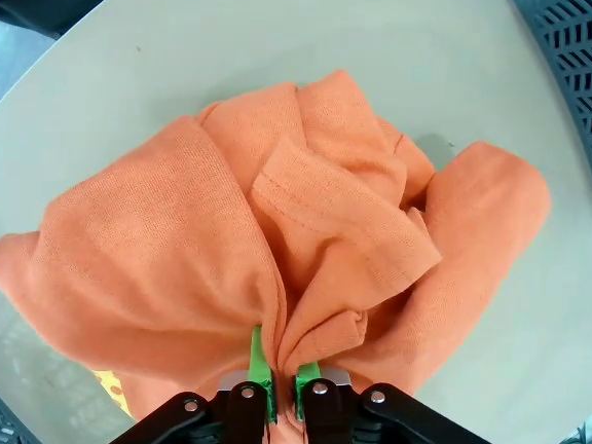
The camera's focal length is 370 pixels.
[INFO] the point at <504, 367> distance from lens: 26.6 centimeters
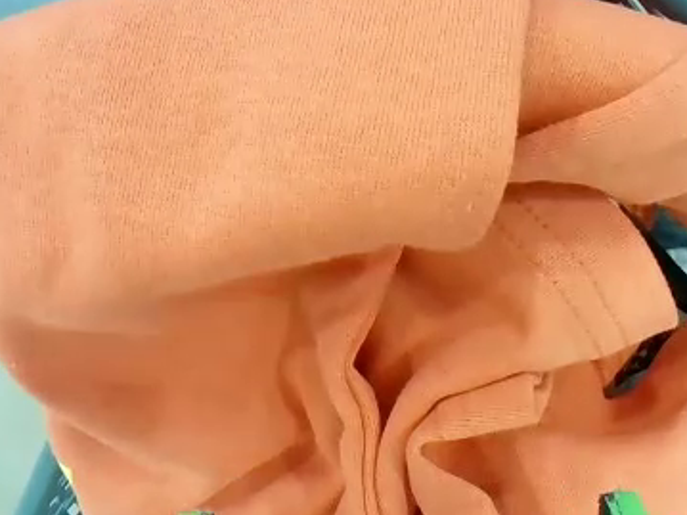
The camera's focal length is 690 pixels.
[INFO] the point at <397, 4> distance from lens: 10.8 centimeters
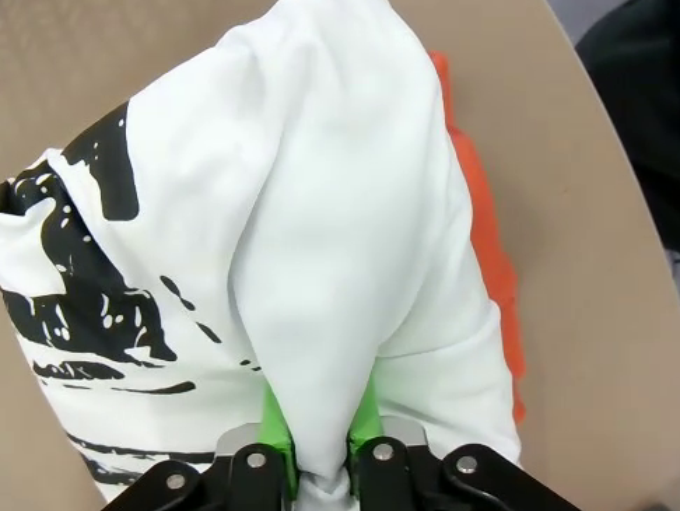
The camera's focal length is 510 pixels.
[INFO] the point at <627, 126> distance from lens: 47.7 centimeters
